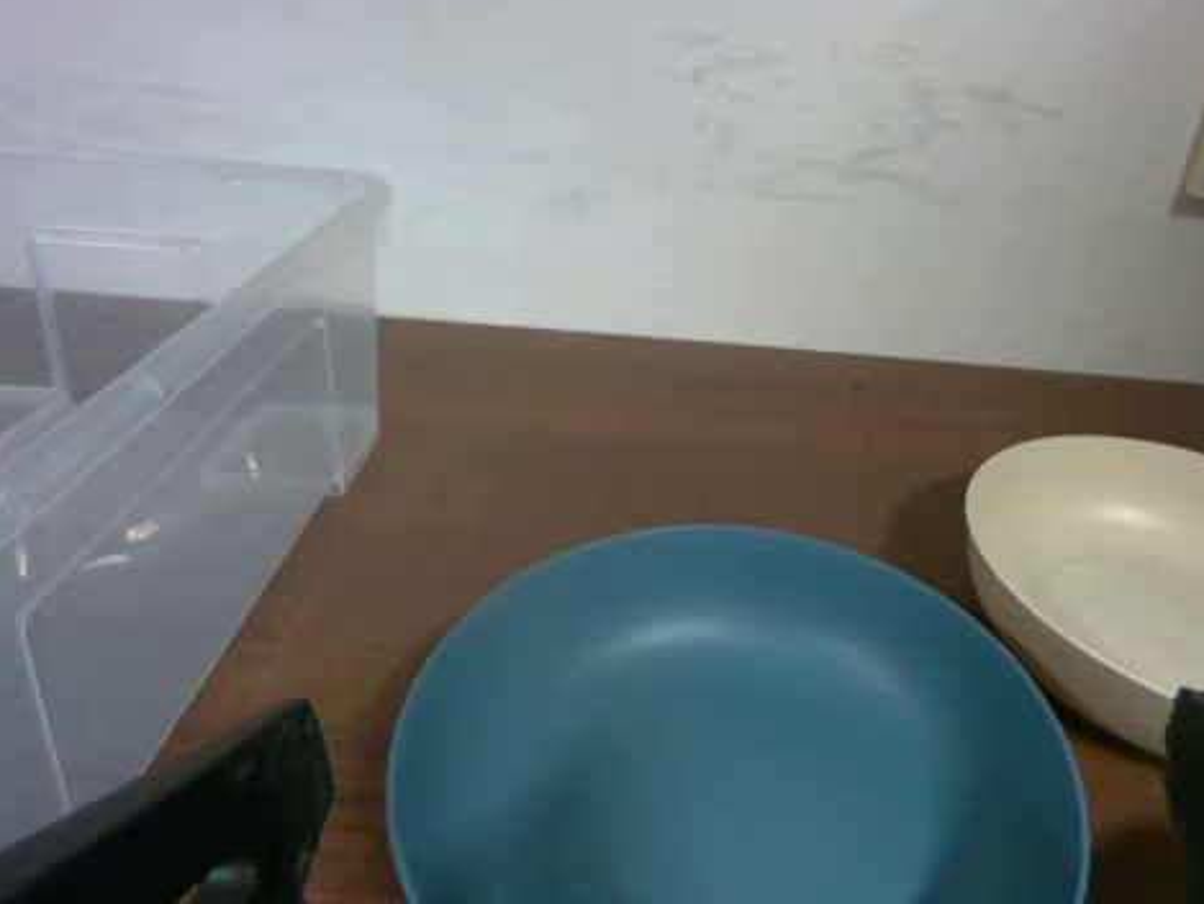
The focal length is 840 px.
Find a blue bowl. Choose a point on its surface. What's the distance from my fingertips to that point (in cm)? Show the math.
Where the fingertips would meet: at (724, 745), depth: about 9.5 cm
Blue bowl: at (720, 722), depth: about 30.7 cm
Ahead = object depth - fingertip depth = 30.7 - 9.5 = 21.2 cm
Right of the fingertips: about -0.2 cm
Down from the fingertips: about 7.0 cm
Straight-line distance = sqrt(ahead^2 + right^2 + down^2) = sqrt(21.2^2 + (-0.2)^2 + 7.0^2) = 22.3 cm
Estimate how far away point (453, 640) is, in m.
0.275
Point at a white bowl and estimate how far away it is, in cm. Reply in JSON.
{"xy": [1177, 573], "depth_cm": 41.6}
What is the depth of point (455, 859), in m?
0.232
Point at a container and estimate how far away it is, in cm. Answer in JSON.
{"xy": [145, 288], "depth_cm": 43.8}
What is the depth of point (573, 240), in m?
0.588
